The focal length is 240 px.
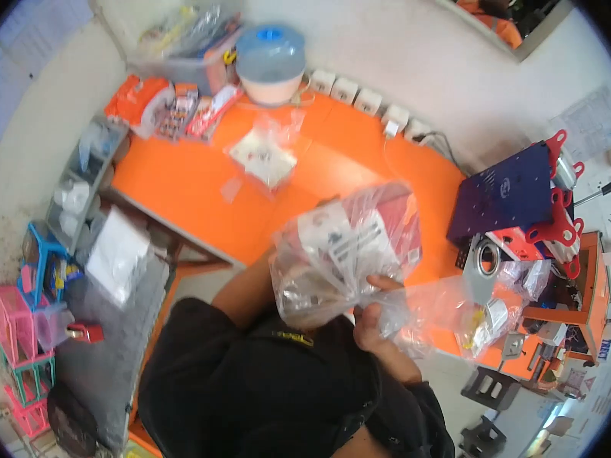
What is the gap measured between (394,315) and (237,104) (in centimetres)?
78.2

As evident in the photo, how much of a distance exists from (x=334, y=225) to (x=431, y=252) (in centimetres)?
61.3

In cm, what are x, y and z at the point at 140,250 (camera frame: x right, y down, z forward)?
(-51.2, 6.5, 59.6)

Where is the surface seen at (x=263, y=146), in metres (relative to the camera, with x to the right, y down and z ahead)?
(-0.115, -0.232, 0.627)

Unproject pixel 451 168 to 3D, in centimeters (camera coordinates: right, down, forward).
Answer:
(54.3, -22.8, 72.6)

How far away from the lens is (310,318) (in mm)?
279

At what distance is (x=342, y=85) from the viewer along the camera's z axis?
2.310 feet

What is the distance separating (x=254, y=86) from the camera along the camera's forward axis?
0.634 meters

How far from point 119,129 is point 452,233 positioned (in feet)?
4.015

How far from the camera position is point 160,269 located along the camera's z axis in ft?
2.032

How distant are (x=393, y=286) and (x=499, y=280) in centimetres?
83.1

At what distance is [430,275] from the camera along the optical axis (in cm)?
72.2

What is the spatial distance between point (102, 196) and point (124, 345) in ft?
1.796

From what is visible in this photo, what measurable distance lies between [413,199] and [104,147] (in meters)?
0.937

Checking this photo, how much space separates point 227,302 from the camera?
0.384 m

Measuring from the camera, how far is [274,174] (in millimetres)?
636

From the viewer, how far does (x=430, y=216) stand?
28.93 inches

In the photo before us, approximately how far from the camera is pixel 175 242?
4.257ft
